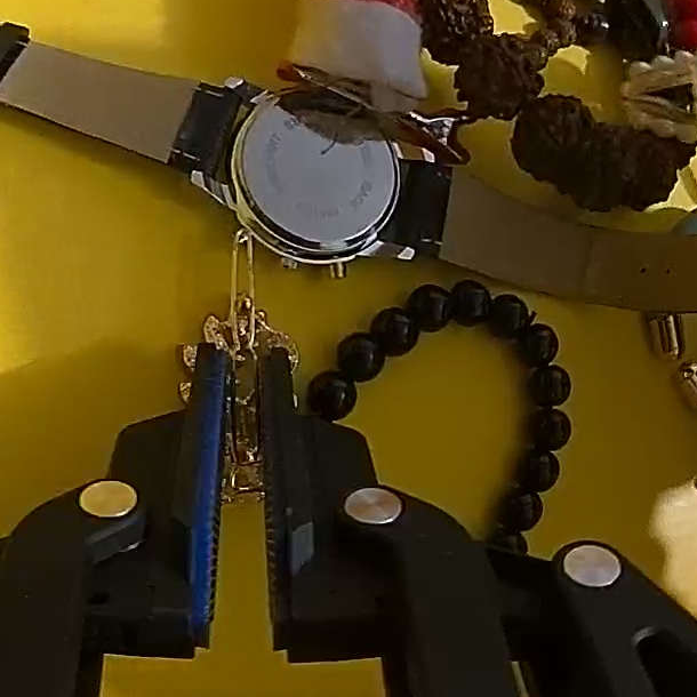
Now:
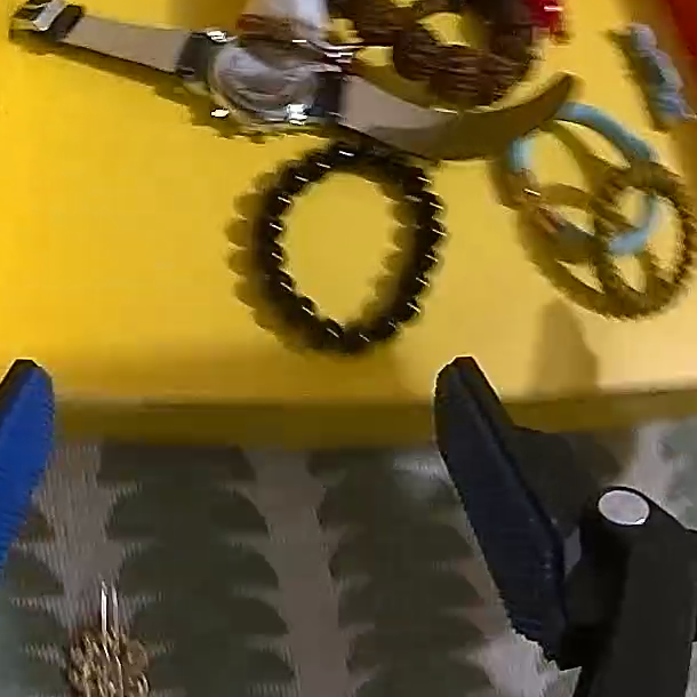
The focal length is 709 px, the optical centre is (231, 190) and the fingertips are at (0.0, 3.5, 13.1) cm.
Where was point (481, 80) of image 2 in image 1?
[640, 181]
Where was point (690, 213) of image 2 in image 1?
out of view
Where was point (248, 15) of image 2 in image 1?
[298, 64]
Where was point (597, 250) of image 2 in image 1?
out of view
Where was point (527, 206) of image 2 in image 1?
[671, 367]
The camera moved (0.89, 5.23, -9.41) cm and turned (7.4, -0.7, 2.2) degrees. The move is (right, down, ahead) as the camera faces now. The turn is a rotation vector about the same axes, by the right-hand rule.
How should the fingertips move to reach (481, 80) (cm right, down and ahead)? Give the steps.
Same point in image 1: (640, 181)
Lens distortion: significant, but it mostly cancels in the depth
Corrected for the turn = (640, 181) rotated by (-7.4, 0.7, -2.2) degrees = (655, 257)
Parallax in y = 257 − 80 = 177 px
Pixels from centre = 257 − 190 = 67 px
Depth = (focal length × move down − pixels from centre × move ahead) ÷ parallax = (709 × 5.23 − 67 × (-9.41)) ÷ 177 = (3708.07 − (-630.47)) ÷ 177 = 4338.54 ÷ 177 = 24.5 cm
Right of the camera ≈ 9.1 cm
Down from the camera ≈ -4.0 cm
Offset = (right, down, depth) − fingertips = (9.1, -4.0, 24.5) − (0.0, 3.5, 13.1) = (9.1, -7.5, 11.4) cm
Would closing now pinch that exact spot? no
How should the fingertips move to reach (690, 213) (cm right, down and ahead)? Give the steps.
Same point in image 1: out of view, so can't triangulate
Depth by eye ≈ 22.6 cm
Right of the camera ≈ 17.3 cm
Down from the camera ≈ 0.8 cm
Offset = (right, down, depth) − fingertips = (17.3, 0.8, 22.6) − (0.0, 3.5, 13.1) = (17.3, -2.7, 9.5) cm
Would closing now pinch that exact spot? no
